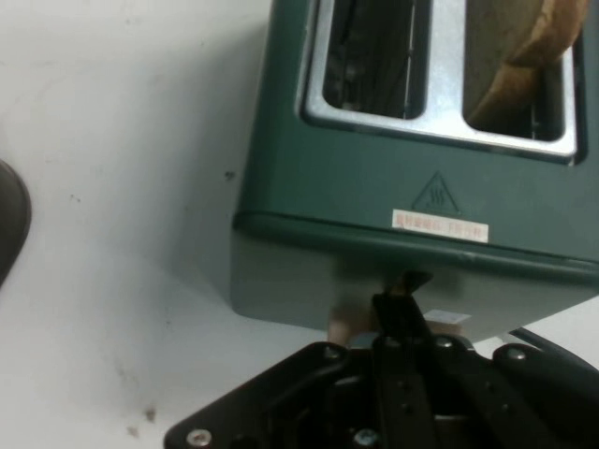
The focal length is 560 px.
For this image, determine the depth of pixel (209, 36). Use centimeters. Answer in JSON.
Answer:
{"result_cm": 38.7}
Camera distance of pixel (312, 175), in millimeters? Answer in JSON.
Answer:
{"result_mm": 179}
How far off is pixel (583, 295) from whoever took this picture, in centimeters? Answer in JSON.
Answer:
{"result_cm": 19.0}
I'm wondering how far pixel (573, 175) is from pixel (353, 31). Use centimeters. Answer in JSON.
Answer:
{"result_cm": 16.4}
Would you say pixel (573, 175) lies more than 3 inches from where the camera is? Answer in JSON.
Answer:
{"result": true}
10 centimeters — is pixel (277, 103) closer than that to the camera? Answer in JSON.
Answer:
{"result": false}
